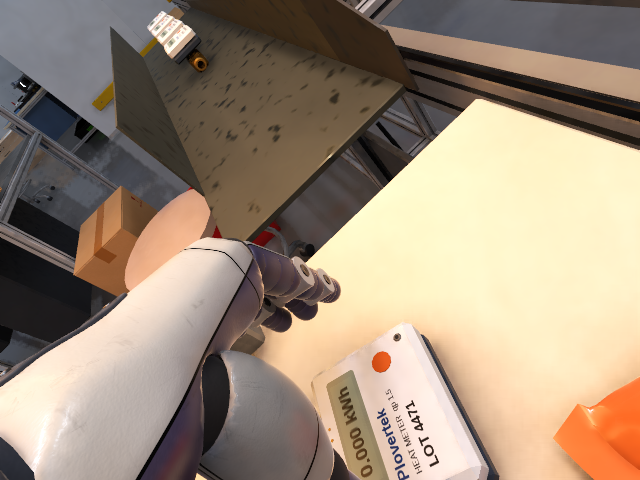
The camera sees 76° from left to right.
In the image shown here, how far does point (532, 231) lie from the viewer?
0.251 meters

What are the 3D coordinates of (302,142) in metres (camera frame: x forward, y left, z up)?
(0.475, 0.021, 0.114)

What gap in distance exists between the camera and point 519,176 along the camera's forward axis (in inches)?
10.92

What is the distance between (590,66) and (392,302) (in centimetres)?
23.8

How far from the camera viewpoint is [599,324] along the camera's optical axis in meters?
0.203

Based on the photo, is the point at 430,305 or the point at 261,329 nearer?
the point at 430,305

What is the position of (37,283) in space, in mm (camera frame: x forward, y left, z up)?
(2094, 1459, -225)

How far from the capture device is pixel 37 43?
4.305 meters

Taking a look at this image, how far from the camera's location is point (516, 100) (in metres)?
0.364

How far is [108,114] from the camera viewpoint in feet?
16.093

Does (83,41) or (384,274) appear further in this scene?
(83,41)

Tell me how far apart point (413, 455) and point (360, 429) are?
3.1cm

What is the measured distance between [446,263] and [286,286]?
14.5 cm

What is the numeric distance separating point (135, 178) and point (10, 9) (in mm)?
2332

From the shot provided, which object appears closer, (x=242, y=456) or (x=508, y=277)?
(x=242, y=456)

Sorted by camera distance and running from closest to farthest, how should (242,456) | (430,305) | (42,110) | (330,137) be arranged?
(242,456) → (430,305) → (330,137) → (42,110)

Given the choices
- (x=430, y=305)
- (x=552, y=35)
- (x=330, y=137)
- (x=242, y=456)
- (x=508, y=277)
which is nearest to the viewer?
(x=242, y=456)

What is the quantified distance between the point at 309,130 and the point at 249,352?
0.888 ft

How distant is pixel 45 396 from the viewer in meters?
0.068

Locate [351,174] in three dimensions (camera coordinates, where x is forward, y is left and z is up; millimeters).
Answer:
(1838, -143, 297)

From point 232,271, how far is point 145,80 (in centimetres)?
106.1

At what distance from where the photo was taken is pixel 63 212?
450.9 cm

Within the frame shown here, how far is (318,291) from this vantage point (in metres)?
0.195
